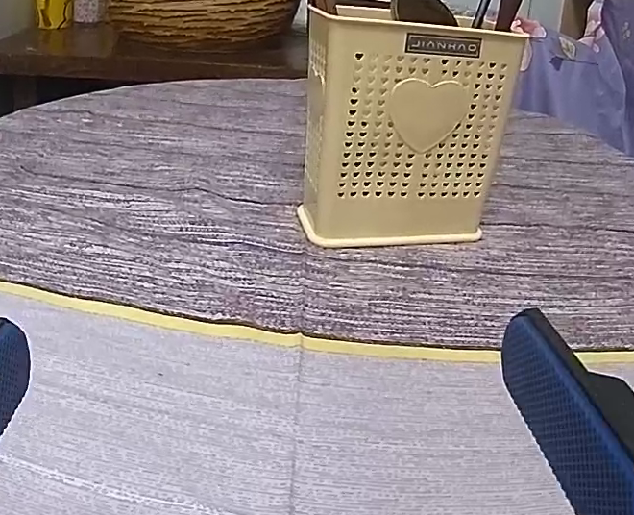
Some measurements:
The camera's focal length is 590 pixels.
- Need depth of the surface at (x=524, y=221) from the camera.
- roughly 46.5 cm
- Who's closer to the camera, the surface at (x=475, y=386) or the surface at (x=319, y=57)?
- the surface at (x=475, y=386)
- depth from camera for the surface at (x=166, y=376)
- roughly 27.1 cm
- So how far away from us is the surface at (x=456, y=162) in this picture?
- roughly 39.2 cm
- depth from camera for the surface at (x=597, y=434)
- roughly 7.7 cm
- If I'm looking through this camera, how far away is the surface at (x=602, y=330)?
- roughly 33.6 cm
